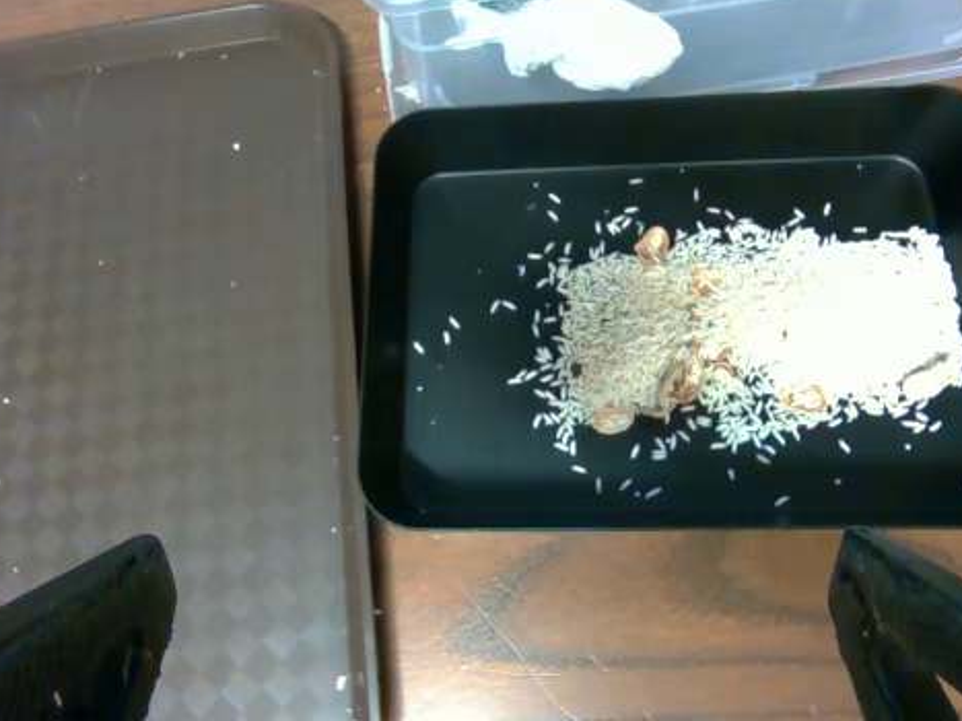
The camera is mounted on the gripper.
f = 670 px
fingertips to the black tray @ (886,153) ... 0.324 meters
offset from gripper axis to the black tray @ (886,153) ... right 0.191 meters, up 0.023 meters
